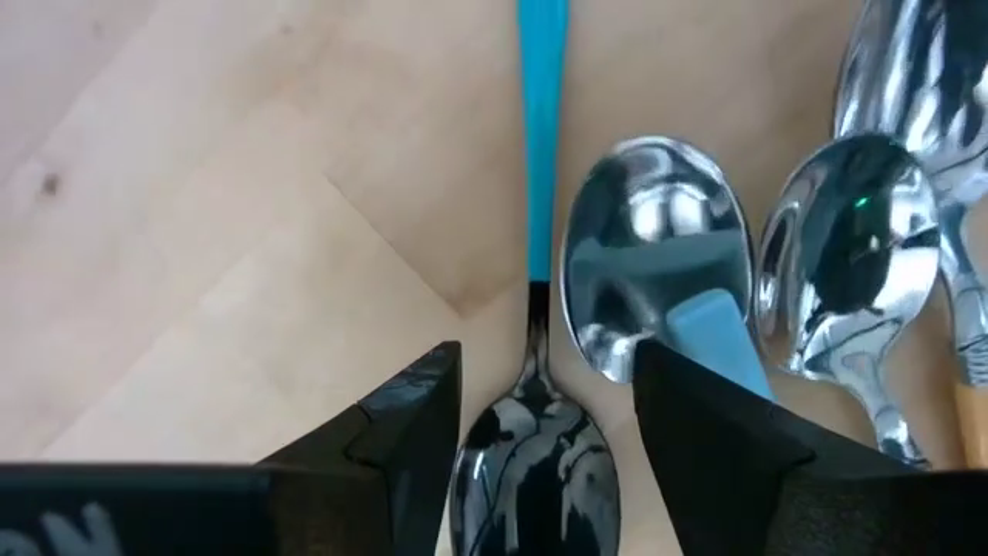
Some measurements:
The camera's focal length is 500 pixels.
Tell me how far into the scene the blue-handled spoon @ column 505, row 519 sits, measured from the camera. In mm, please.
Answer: 114
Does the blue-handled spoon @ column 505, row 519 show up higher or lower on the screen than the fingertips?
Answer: lower
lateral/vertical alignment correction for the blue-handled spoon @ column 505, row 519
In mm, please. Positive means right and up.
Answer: (-8, -35)
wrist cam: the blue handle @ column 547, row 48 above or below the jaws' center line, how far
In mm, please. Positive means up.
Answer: +65
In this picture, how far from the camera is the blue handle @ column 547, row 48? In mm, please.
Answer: 99
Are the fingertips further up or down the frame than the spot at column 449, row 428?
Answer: up
